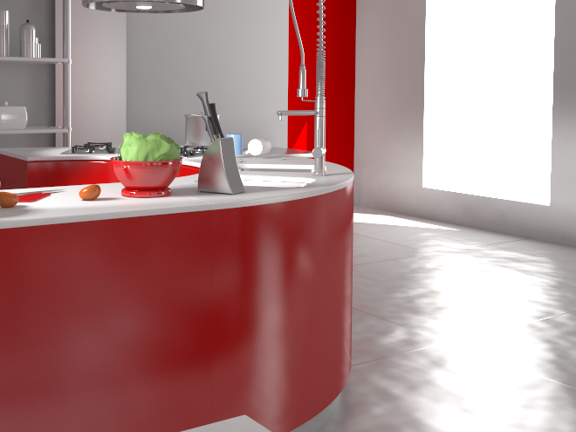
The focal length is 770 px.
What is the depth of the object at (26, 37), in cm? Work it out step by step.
Edges: (27, 20), (27, 57)
Real size ≈ 26.8 cm
Apparent size = 57 - 20 = 37 px
Depth = focal length · real size / apparent size = 770 · 26.8 / 37 = 557.7 cm
